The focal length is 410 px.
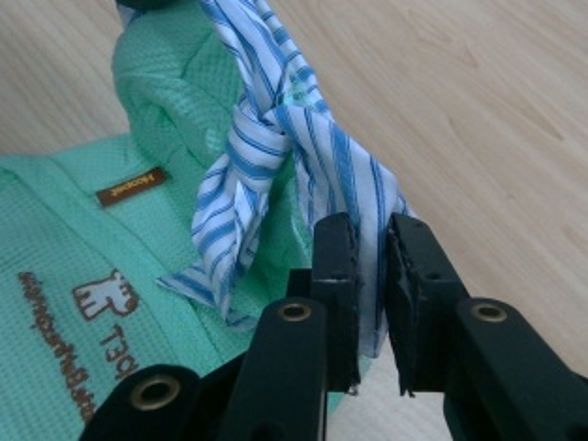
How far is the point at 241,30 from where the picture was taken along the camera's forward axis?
0.316 ft

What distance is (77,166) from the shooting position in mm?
202

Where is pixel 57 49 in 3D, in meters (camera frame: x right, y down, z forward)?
(-0.127, -0.093, 0.233)

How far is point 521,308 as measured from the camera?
193 mm

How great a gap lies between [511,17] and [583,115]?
0.090 meters

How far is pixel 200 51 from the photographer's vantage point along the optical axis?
0.381 ft

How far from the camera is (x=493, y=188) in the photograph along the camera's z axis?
22.0cm

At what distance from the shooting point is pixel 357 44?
255 millimetres

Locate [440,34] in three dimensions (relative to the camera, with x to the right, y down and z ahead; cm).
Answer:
(9.9, -12.5, 26.6)

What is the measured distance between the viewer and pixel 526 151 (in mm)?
233

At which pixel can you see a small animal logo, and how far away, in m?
(106, 297), 0.181 m

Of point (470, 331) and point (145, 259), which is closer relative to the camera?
point (470, 331)

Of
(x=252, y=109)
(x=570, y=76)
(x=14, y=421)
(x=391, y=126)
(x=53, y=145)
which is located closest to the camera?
(x=252, y=109)

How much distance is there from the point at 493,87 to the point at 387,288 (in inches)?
8.54

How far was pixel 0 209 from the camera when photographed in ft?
0.634

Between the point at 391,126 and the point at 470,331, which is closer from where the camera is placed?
the point at 470,331

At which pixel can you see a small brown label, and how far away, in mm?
[130, 186], 199 mm

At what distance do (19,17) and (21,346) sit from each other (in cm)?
18.0

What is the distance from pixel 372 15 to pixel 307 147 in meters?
0.219
